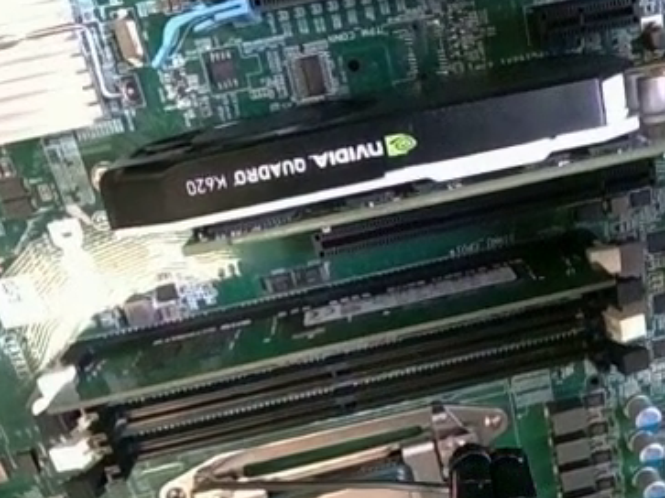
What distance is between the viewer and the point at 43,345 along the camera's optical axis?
0.203m

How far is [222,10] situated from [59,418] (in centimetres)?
10.6

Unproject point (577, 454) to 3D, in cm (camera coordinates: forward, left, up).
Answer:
(20.6, -7.3, -6.1)

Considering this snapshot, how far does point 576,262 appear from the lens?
0.175m

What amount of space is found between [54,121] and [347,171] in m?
0.088

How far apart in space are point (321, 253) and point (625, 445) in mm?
115

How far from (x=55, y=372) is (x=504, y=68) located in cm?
13.0

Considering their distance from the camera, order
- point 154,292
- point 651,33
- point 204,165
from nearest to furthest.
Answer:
point 204,165
point 651,33
point 154,292

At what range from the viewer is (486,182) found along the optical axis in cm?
11.5

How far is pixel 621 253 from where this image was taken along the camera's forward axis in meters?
0.185

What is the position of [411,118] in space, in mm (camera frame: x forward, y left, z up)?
(113, -13, 21)

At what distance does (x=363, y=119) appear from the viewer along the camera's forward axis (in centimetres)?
11.4

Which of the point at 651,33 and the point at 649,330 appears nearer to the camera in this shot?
the point at 651,33

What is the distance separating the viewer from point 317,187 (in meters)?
0.117

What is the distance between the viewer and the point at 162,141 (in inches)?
5.84

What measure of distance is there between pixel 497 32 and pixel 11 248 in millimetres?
134

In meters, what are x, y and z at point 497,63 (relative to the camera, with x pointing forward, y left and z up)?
(0.179, -0.042, 0.047)

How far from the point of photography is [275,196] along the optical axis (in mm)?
117

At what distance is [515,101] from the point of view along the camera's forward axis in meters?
0.112

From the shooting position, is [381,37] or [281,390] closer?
[381,37]

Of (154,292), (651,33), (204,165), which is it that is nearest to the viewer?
(204,165)

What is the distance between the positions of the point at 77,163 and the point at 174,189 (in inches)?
3.19
